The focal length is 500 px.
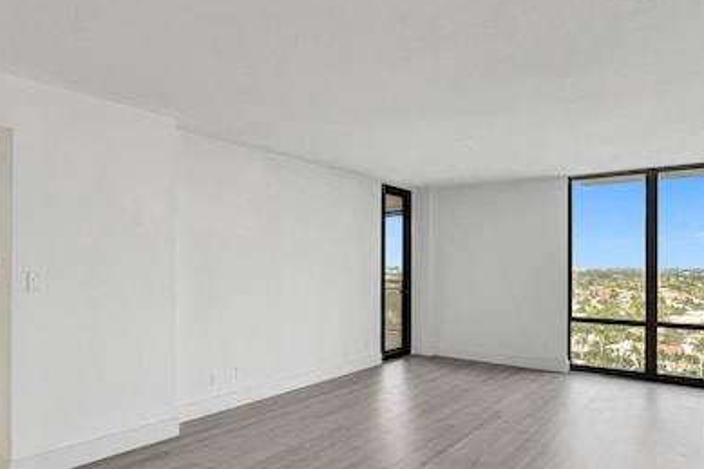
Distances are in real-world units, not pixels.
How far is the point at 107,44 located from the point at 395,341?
19.8 ft

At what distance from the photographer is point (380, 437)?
13.3 ft

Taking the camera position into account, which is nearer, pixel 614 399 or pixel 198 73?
pixel 198 73

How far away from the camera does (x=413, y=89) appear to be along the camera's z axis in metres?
3.50

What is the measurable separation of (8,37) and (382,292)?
549 centimetres

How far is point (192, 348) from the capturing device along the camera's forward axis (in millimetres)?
4485

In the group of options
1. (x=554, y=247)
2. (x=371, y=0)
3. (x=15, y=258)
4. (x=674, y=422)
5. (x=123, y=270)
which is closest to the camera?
(x=371, y=0)

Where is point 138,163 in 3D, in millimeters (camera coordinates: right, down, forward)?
(-1667, -541, 3911)

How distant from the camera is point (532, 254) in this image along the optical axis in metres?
6.98

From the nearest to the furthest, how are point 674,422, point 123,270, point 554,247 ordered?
1. point 123,270
2. point 674,422
3. point 554,247

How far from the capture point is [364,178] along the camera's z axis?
6.94m

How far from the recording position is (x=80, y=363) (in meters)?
3.45

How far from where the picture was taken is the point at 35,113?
3319mm

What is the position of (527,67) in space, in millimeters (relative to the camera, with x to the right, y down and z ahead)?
(1051, -994, 3129)

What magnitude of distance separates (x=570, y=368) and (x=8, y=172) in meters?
6.54

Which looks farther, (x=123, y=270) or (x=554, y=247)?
(x=554, y=247)

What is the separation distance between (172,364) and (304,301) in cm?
203

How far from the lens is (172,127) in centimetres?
416

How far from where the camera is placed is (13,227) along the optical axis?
3194mm

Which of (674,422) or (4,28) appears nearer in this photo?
(4,28)

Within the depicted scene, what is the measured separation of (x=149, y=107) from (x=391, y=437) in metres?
3.23

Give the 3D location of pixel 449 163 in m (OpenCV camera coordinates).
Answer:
(1.13, -0.81, 6.01)

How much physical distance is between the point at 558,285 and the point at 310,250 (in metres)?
3.37
